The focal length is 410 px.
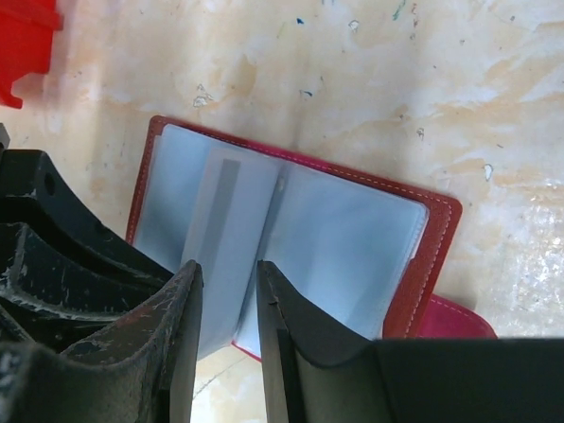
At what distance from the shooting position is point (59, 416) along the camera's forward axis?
3.7 centimetres

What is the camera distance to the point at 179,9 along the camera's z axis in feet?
0.70

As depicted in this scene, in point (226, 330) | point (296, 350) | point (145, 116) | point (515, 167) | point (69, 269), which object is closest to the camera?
point (296, 350)

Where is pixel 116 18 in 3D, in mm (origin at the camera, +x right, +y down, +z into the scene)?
(-96, -113, 229)

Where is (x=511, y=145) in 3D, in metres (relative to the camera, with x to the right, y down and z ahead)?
(0.090, -0.026, 0.169)

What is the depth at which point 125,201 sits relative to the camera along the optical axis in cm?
23.5

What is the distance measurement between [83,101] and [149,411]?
229 mm

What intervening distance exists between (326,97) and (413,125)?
4.0 centimetres

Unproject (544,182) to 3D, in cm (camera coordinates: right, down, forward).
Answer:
(10.0, -1.1, 16.6)

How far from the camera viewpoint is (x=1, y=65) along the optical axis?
0.21 m

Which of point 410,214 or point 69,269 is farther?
point 410,214

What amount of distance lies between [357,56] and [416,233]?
8.2 cm

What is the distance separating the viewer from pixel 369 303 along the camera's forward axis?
185 mm

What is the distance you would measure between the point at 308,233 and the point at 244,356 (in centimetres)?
7.7

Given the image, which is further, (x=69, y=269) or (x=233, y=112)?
(x=233, y=112)

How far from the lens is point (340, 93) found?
190 mm

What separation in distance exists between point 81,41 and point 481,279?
0.25 metres

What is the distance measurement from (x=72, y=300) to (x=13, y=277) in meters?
0.03

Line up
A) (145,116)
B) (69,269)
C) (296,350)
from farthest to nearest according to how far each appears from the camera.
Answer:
(145,116) → (69,269) → (296,350)

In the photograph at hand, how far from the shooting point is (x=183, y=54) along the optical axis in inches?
8.49

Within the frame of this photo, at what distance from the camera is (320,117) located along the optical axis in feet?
0.64

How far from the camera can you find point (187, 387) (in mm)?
106

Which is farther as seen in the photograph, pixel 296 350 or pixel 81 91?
pixel 81 91
